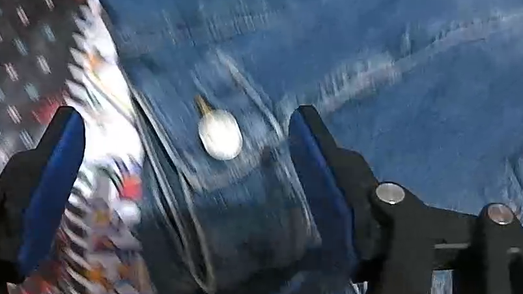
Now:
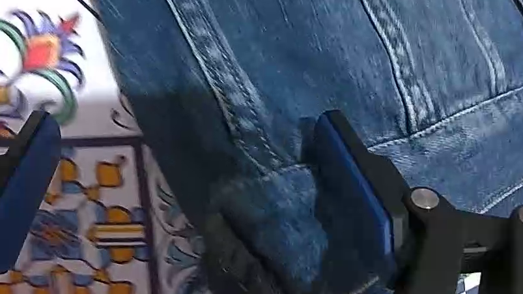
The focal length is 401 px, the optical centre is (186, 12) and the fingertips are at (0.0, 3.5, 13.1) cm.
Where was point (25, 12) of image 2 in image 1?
[120, 160]
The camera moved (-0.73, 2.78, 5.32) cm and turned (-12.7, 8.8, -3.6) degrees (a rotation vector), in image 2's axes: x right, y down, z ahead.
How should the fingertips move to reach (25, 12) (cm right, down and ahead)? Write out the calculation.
Same point in image 1: (120, 160)
Lens distortion: too large to triangulate
Depth by eye ≈ 14.1 cm
Right of the camera ≈ -6.0 cm
Down from the camera ≈ 0.0 cm
Offset = (right, down, depth) - fingertips = (-6.0, 0.0, 14.1) - (0.0, 3.5, 13.1) = (-6.0, -3.5, 1.0) cm
Between the fingers? no
